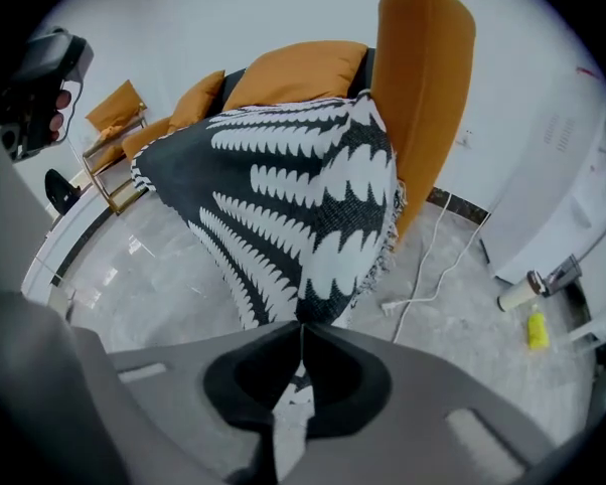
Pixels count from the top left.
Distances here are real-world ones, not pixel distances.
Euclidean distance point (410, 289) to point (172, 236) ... 1.005 meters
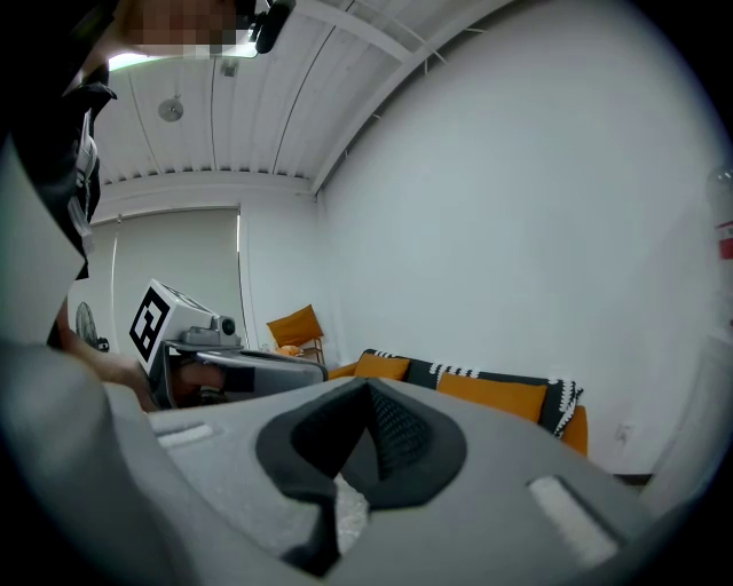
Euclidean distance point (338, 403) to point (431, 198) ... 1.064 meters
